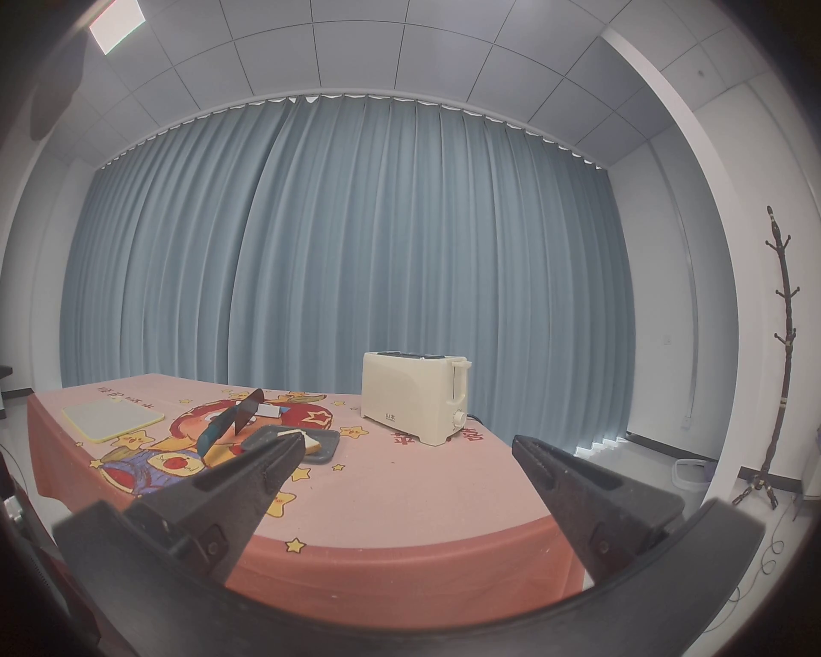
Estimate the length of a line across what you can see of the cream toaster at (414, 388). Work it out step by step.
Actual size ≈ 15.7 cm
Edges: (411, 434), (417, 354)
Size in pixels = √((417 − 411)² + (434 − 354)²) = 80 px
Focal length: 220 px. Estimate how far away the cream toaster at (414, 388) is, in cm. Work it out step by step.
Distance = focal length × actual size / size in pixels = 220 × 15.7 / 80 = 43.2 cm
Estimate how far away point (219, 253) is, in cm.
106.2
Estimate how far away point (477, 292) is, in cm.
132.2
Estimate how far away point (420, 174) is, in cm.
128.8
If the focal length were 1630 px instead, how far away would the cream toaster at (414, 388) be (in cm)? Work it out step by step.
Distance = focal length × actual size / size in pixels = 1630 × 15.7 / 80 = 319.9 cm
